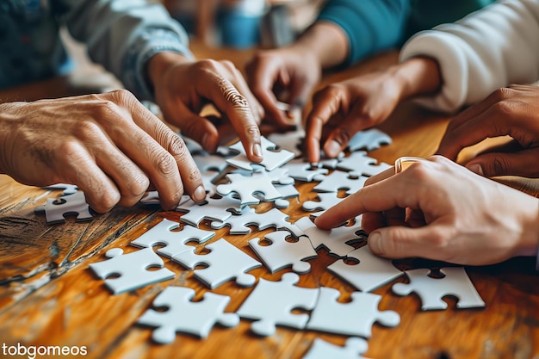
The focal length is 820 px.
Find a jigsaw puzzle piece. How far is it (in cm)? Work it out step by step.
Pixel: (186, 314)
Edge pixels: (139, 318), (237, 314)
Span in the image = √((237 - 139)² + (318 - 314)²) = 98 px
Actual span ≈ 6.0 cm
Depth = focal length × actual span / span in the image = 820 × 6.0 / 98 = 50.2 cm
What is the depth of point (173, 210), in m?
0.61
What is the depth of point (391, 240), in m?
0.53
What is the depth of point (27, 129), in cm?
58.4
